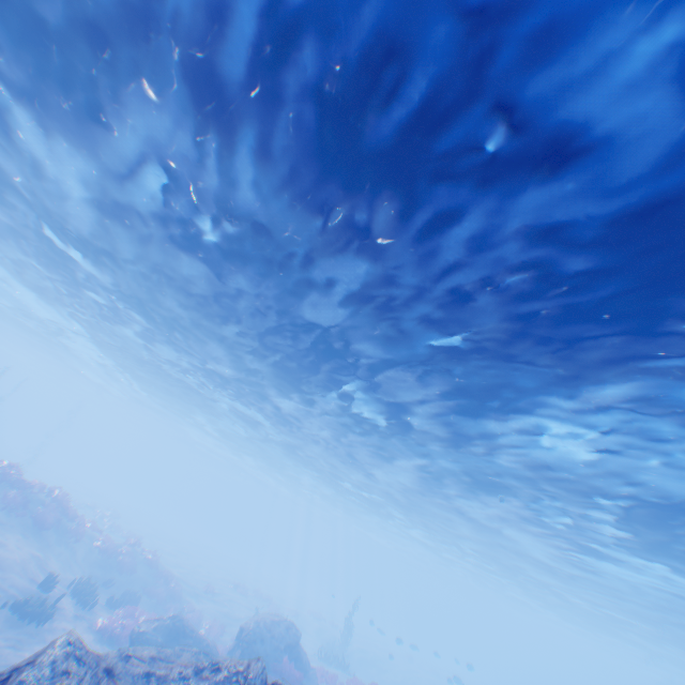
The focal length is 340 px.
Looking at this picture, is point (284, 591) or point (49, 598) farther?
point (284, 591)

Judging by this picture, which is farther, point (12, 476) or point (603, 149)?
point (12, 476)

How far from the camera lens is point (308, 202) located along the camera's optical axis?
8.23 meters

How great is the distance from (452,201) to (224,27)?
507cm

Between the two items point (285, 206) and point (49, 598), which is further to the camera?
point (49, 598)

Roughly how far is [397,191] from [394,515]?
128 feet

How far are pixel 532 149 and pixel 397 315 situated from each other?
5.44 metres

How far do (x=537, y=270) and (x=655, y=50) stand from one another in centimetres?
364

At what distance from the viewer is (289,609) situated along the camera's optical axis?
122 ft

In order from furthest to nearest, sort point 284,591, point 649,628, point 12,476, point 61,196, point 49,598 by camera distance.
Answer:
point 284,591 → point 649,628 → point 12,476 → point 49,598 → point 61,196

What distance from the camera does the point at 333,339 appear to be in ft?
42.5

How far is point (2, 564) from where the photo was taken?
14312 mm

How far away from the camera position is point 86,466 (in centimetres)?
7731

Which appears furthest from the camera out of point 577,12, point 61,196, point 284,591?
point 284,591

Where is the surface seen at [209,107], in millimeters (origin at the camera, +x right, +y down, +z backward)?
(-2839, -5005, -7297)

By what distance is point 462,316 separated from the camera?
9156 mm

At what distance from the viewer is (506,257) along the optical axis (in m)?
7.24

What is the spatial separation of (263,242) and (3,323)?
5371 centimetres

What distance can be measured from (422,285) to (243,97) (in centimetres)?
565

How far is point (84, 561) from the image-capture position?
2047cm

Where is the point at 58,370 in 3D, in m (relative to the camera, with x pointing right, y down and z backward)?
(-52.43, 5.23, -63.19)

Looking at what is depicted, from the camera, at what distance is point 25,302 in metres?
29.3

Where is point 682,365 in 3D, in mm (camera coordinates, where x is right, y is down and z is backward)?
(7531, 510, -7590)
